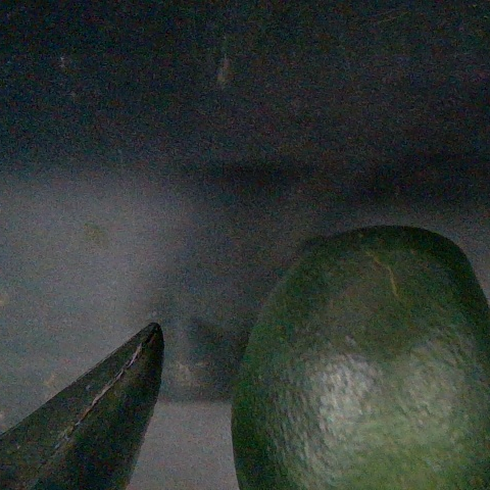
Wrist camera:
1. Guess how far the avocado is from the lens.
6.3 centimetres
